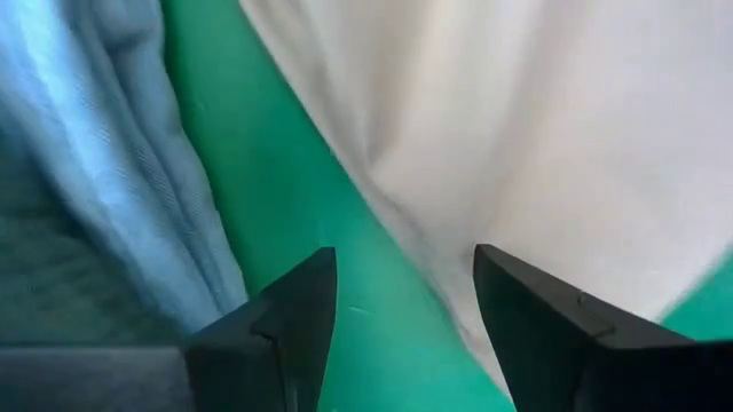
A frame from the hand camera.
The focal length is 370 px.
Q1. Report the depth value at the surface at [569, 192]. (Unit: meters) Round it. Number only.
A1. 0.15

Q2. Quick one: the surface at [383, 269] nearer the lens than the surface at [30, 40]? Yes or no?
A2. No

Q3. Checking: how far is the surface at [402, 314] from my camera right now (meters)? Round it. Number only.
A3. 0.16

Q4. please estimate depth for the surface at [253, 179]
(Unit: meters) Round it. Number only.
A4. 0.14

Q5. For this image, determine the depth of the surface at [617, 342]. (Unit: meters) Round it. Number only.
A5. 0.06

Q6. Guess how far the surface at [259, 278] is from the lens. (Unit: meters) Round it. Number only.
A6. 0.15

